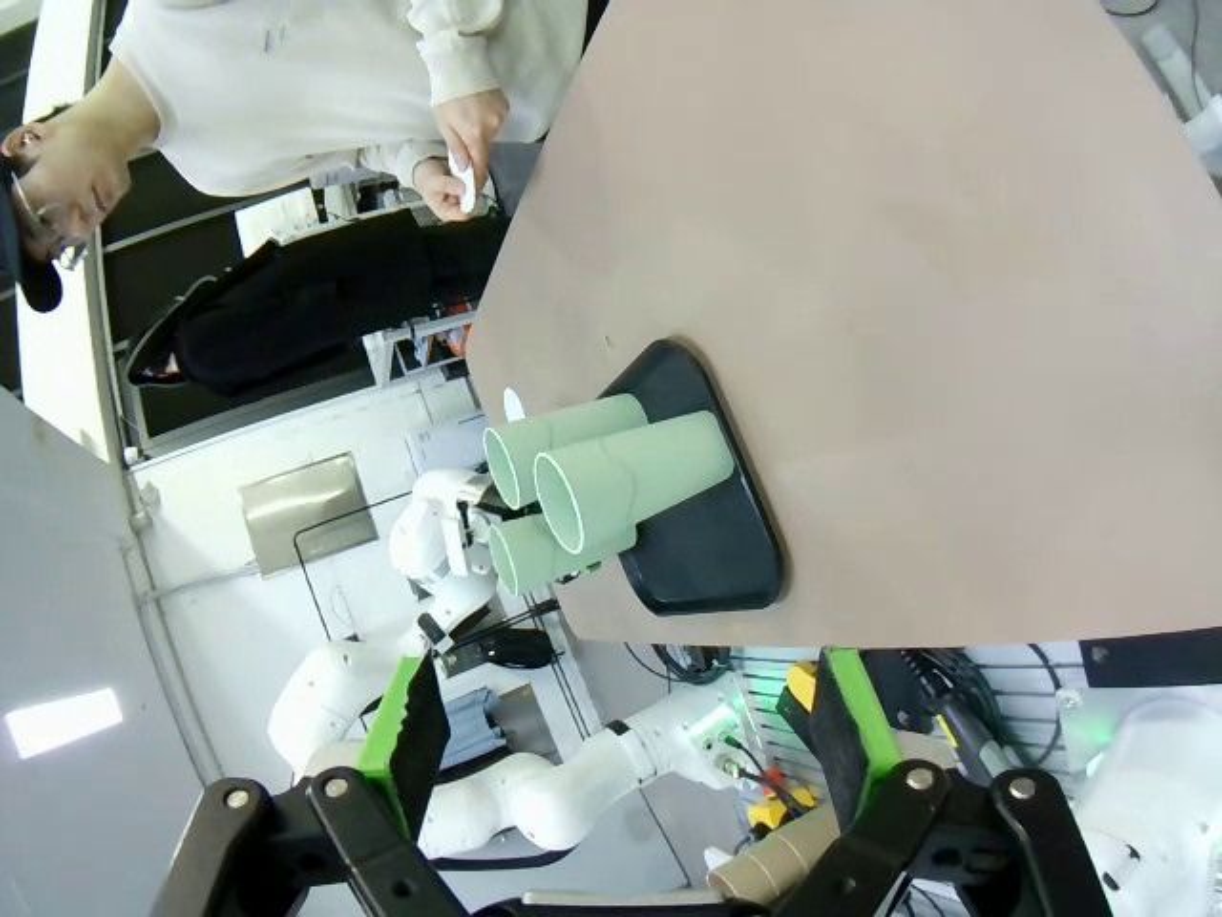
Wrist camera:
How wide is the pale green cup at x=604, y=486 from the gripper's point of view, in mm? Roughly 74 mm.
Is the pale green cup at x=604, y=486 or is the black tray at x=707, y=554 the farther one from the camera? The black tray is farther.
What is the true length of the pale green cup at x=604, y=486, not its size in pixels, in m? I'd guess 0.169 m.
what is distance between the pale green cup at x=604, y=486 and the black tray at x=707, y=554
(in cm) ~20.6 cm
